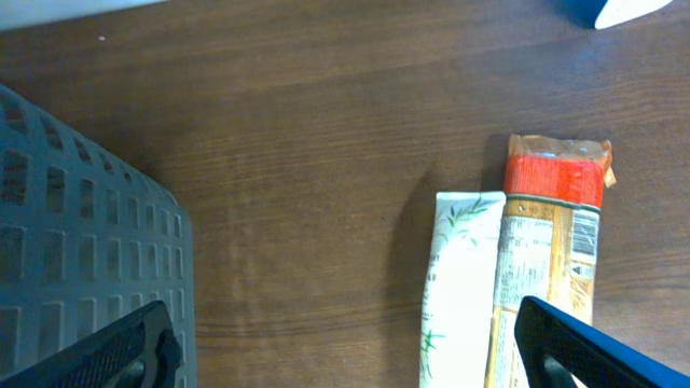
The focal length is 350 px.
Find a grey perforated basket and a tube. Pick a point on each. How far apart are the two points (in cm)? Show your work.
Grey perforated basket: at (97, 225), depth ~ 21.7 cm
Tube: at (460, 275), depth ~ 29.8 cm
Difference across the image ~ 25.8 cm
Depth difference = 29.8 - 21.7 = 8.1 cm
Total distance = sqrt(difference across the image**2 + depth difference**2) = sqrt(25.8**2 + 8.1**2) = 27.0 cm
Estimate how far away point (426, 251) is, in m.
0.35
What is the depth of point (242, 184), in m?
0.39
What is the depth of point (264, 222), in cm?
37.2
